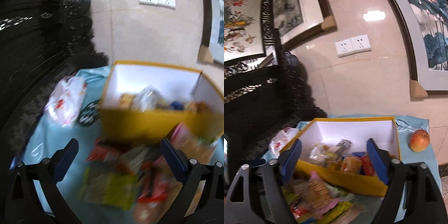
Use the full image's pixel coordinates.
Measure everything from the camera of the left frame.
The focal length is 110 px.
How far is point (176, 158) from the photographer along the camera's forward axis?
0.07 m

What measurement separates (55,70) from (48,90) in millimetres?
105

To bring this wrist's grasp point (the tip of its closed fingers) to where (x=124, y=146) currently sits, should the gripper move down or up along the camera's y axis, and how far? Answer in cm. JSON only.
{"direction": "down", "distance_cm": 4.2}

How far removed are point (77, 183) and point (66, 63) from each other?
46.6 centimetres

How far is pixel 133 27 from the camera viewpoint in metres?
0.36

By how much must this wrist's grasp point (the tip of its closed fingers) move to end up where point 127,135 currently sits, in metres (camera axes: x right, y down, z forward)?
(0.021, 0.012, 0.065)

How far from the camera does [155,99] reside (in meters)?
0.28

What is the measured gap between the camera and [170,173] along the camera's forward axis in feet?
0.46

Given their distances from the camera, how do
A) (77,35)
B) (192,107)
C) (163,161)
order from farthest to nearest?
(77,35)
(192,107)
(163,161)

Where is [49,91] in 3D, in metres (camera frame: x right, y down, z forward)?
(-0.212, -0.068, 0.310)

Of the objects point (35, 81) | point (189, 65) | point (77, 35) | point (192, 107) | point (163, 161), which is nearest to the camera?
point (163, 161)

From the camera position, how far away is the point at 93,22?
0.36 meters

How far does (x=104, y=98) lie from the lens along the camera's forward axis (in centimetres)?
18.3

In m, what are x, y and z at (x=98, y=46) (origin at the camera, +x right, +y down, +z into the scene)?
(-0.076, -0.329, 0.458)

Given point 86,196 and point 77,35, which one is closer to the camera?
point 86,196

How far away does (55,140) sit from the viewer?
0.26 meters

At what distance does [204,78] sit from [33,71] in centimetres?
57.1

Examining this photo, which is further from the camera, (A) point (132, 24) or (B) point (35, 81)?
(A) point (132, 24)

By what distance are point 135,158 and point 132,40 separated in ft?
1.60

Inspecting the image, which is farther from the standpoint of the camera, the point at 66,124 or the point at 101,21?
the point at 101,21

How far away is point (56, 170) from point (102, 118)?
11.7 centimetres

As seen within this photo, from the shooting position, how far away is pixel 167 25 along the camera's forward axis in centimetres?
31.6

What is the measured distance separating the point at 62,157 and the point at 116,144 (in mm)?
155

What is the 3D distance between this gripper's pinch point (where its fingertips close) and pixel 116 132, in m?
0.06

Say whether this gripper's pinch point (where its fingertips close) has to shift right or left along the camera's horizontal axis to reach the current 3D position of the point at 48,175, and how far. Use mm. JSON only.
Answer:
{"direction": "left", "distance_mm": 52}

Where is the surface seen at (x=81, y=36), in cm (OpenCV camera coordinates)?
(-13.5, -32.2, 35.8)

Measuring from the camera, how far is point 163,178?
152mm
